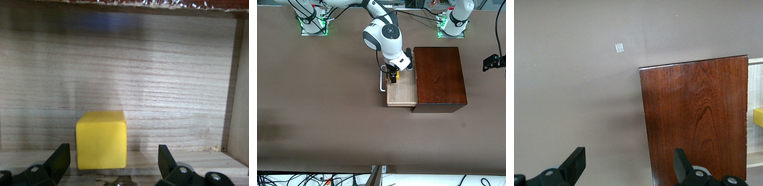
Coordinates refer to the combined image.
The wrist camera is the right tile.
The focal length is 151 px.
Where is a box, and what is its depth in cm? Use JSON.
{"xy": [696, 120], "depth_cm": 37.3}
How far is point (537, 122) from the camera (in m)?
0.586
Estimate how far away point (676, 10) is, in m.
0.516
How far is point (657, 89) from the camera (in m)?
0.355
